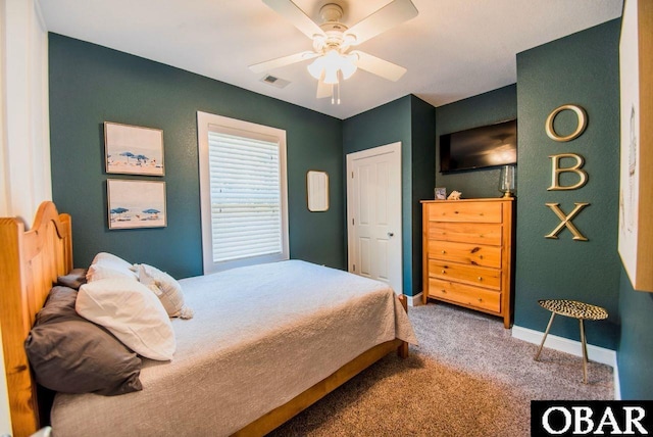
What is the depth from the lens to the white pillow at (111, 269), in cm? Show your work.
Opposite edges: (85, 277), (137, 275)
Physical size across the line of sight ≈ 30.0 cm
Size in the image = √((137 - 85)² + (277 - 275)²) = 52 px
Focal length ≈ 260 px
Depth = focal length · physical size / size in the image = 260 · 30.0 / 52 = 150.0 cm
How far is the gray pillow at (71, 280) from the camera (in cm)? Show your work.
Opposite edges: (56, 279), (86, 279)
Physical size across the line of sight ≈ 16.4 cm
Size in the image = 86 - 56 = 30 px
Depth = focal length · physical size / size in the image = 260 · 16.4 / 30 = 142.1 cm
